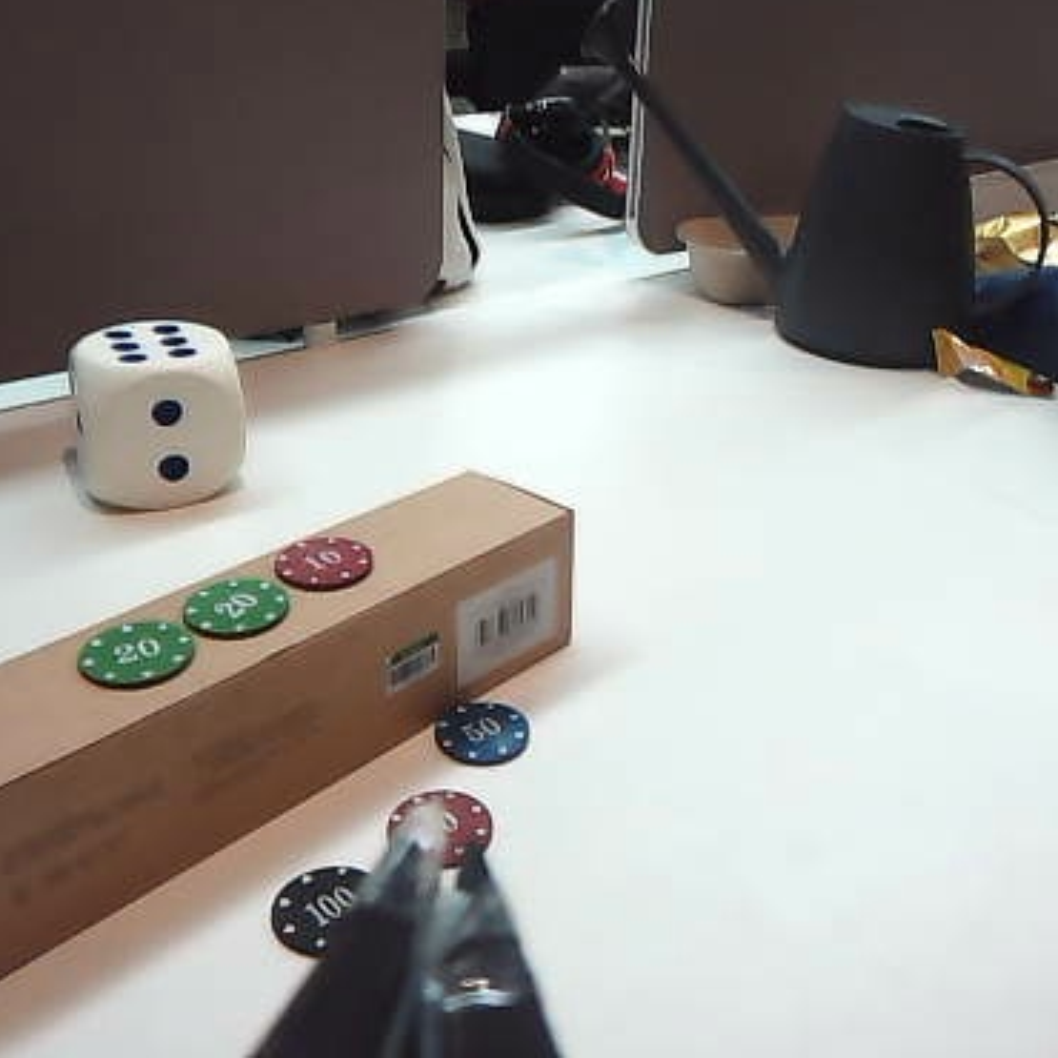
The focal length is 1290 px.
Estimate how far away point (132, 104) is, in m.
0.79
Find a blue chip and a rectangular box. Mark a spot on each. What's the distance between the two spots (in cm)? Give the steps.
Blue chip: at (481, 736), depth ~ 52.3 cm
Rectangular box: at (195, 710), depth ~ 43.9 cm
Difference in the image plane ~ 9.7 cm
Depth difference = 52.3 - 43.9 = 8.4 cm
Total distance = sqrt(difference in the image plane**2 + depth difference**2) = sqrt(9.7**2 + 8.4**2) = 12.8 cm
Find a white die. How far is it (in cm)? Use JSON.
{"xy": [158, 416], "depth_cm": 68.2}
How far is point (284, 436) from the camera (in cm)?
79.3
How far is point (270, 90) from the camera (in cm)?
84.2
